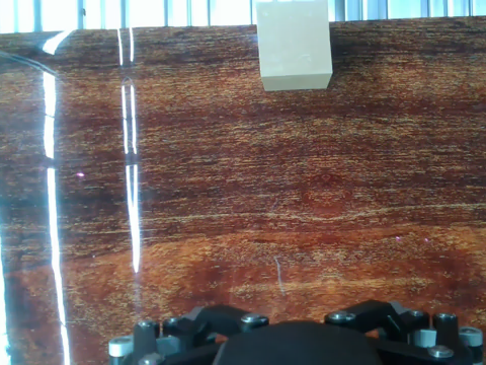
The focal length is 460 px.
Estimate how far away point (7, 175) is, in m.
0.416
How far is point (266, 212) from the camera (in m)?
0.423
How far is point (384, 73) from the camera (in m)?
0.425
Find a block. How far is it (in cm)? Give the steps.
Position in the image: (296, 67)
Opposite edges: (258, 47), (330, 43)
Span in pixels = sqrt((330 - 258)**2 + (47 - 43)**2) = 72 px
Actual span ~ 5.7 cm
Distance = focal length * actual span / span in pixels = 460 * 5.7 / 72 = 36.4 cm
